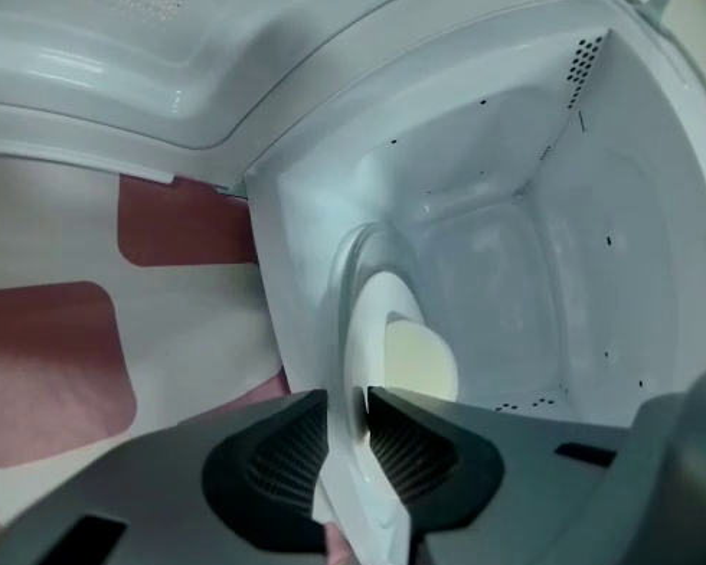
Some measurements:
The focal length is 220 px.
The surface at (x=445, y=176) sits 8.2 in from the camera.
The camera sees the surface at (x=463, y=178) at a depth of 8.6 in.
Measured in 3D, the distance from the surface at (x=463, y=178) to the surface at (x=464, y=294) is 6.3 in.
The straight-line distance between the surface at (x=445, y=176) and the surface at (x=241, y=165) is 7.8 in.
